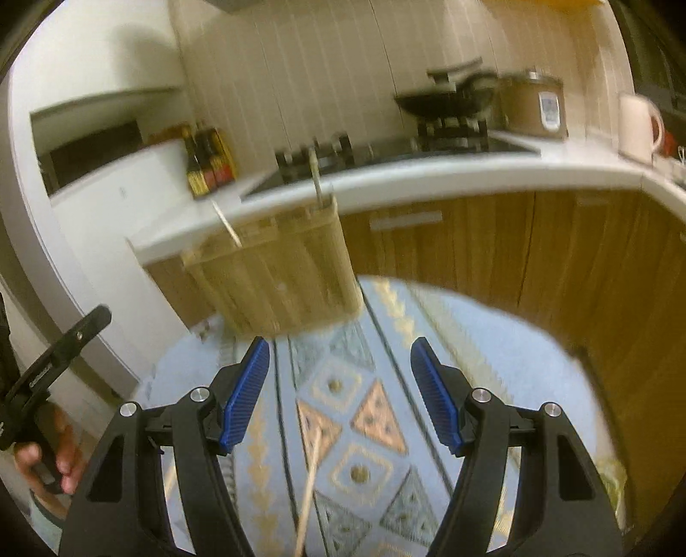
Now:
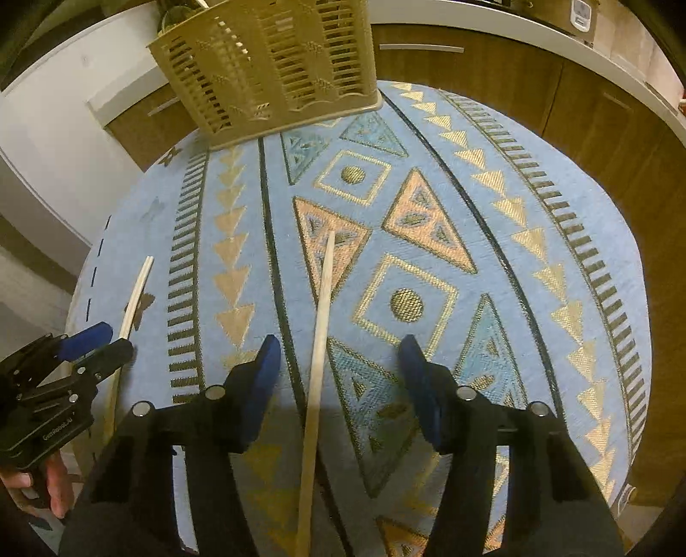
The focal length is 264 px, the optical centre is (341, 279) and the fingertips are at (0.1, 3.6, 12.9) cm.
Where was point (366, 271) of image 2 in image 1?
[338, 453]
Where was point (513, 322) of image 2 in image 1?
[430, 483]
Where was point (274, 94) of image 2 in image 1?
[281, 311]
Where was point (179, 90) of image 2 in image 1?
[213, 296]
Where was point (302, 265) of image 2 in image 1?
[301, 446]
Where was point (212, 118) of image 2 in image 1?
[238, 321]
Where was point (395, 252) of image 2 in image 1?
[356, 442]
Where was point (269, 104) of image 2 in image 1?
[279, 318]
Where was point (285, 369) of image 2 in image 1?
[288, 502]
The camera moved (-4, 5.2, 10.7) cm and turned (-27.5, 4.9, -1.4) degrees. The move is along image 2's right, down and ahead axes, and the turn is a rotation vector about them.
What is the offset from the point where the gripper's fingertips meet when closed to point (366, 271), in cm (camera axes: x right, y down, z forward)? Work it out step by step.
Same point in image 1: (338, 453)
Lens distortion: noticeable, but triangulation still works here
Without the rotation = (338, 453) rotated by (27.5, -4.9, 1.4) degrees = (315, 306)
Disparity in x = 315 - 366 = -51 px
Pixels from centre = 315 - 341 = -26 px
Depth = (focal length * move right - pixels from centre * move ahead) / disparity = (264 * (-4) - (-26) * 10.7) / (-51) = (-1056 - (-278.2)) / (-51) = -777.8 / (-51) = 15.3 cm
Right of the camera = (x - centre x) * depth / focal length = (366 - 341) * 15.3 / 264 = 1.4 cm
Down from the camera = (y - centre y) * depth / focal length = (271 - 279) * 15.3 / 264 = -0.5 cm
From the fingertips = (right, down, depth) - fingertips = (1.4, -0.5, 15.3) - (0.1, 3.6, 12.9) = (1.3, -4.1, 2.4) cm
If I closed now, would that point be between the fingertips? no
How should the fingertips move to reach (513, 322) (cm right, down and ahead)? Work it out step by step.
Same point in image 1: (430, 483)
Lens distortion: noticeable, but triangulation still works here
Without the rotation = (430, 483) rotated by (27.5, -4.9, 1.4) degrees = (388, 326)
Disparity in x = 388 - 513 = -125 px
Pixels from centre = 388 - 341 = 47 px
Depth = (focal length * move right - pixels from centre * move ahead) / disparity = (264 * (-4) - 47 * 10.7) / (-125) = (-1056 - 502.9) / (-125) = -1558.9 / (-125) = 12.5 cm
Right of the camera ~ 9.8 cm
Down from the camera ~ 2.4 cm
From the fingertips = (right, down, depth) - fingertips = (9.8, 2.4, 12.5) - (0.1, 3.6, 12.9) = (9.7, -1.2, -0.4) cm
If I closed now, would that point be between the fingertips? no
